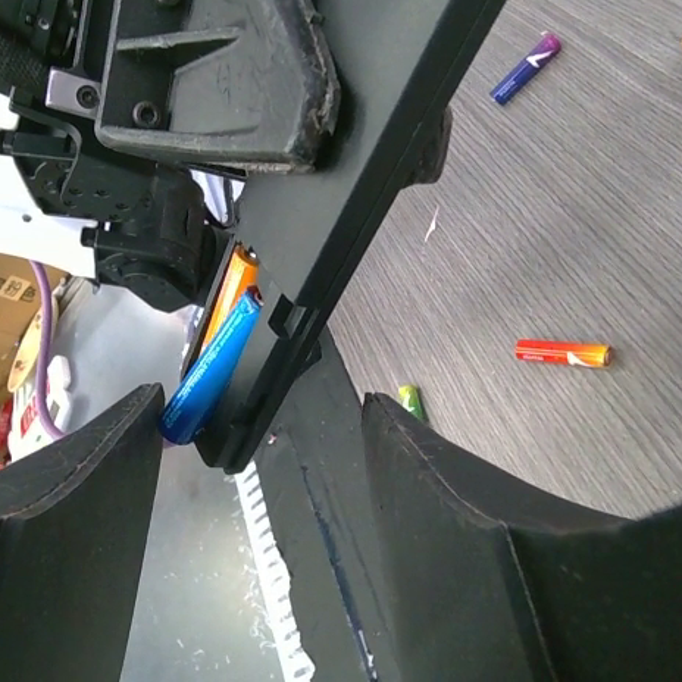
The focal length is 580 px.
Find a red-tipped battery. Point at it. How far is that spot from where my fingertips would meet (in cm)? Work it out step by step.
Where the fingertips would meet: pixel (261, 398), depth ≈ 14.9 cm
Red-tipped battery: pixel (529, 350), depth ≈ 27.9 cm
Ahead = object depth - fingertip depth = 27.9 - 14.9 = 13.0 cm
Right of the fingertips ≈ 12.8 cm
Down from the fingertips ≈ -0.7 cm
Total distance = √(ahead² + right² + down²) = √(13.0² + 12.8² + (-0.7)²) = 18.3 cm
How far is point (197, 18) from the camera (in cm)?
13.6
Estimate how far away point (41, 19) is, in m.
0.201
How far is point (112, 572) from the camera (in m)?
0.099
